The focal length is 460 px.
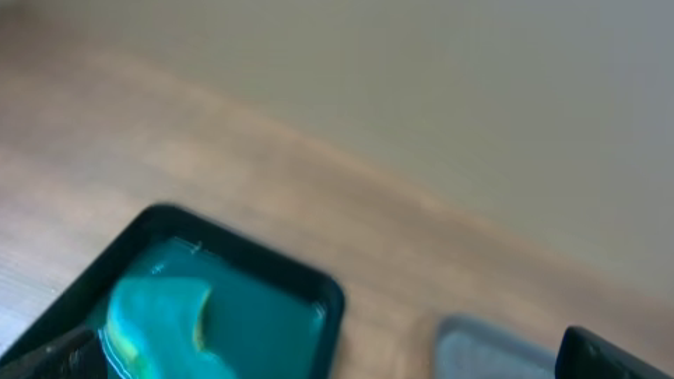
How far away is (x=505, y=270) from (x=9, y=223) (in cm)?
52.9

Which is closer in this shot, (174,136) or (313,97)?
(174,136)

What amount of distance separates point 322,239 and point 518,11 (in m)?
0.33

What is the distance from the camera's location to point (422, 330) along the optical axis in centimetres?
44.0

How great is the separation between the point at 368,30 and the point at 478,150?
0.21 m

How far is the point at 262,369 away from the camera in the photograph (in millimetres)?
339

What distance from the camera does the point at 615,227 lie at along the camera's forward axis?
2.049 feet

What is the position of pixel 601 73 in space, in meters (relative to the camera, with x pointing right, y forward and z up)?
(0.304, 0.522, 0.133)

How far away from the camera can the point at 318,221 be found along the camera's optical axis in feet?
1.66

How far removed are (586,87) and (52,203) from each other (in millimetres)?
573

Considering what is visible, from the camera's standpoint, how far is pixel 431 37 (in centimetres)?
53.6

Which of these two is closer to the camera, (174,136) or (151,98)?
(174,136)

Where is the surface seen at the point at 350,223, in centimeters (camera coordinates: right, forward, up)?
(1.5, 52.5, -3.9)

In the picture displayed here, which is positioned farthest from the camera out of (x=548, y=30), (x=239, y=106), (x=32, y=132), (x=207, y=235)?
(x=239, y=106)

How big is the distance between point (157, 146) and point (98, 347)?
0.44 meters

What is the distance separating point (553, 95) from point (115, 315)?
51.5 centimetres

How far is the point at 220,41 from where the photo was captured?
23.20 inches

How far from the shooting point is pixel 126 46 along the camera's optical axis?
0.62 metres

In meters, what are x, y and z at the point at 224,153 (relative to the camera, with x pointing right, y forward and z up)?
(-0.133, 0.536, 0.043)

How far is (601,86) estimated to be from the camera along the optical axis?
529 mm

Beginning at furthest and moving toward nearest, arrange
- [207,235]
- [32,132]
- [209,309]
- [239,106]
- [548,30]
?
[239,106]
[548,30]
[32,132]
[207,235]
[209,309]

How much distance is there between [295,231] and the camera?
1.572ft

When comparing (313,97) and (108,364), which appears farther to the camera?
(313,97)
